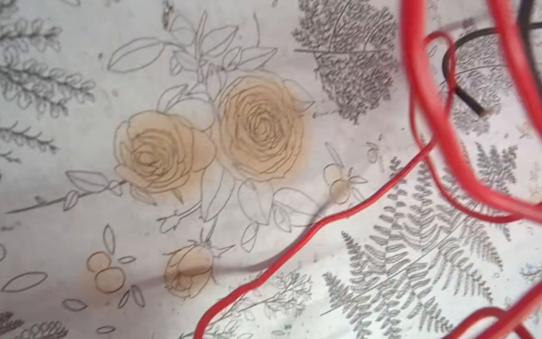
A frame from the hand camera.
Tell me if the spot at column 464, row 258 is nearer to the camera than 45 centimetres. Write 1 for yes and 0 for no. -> 1
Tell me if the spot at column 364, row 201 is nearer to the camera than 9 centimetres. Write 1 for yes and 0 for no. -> 0
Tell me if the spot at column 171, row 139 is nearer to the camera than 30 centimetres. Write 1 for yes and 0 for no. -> 1
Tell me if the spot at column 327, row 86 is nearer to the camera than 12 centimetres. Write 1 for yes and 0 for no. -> 0
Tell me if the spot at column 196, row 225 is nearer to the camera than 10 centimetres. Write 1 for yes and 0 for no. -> 0
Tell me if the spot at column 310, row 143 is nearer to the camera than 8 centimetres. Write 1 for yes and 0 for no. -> 0
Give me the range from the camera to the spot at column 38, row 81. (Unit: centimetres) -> 11.9
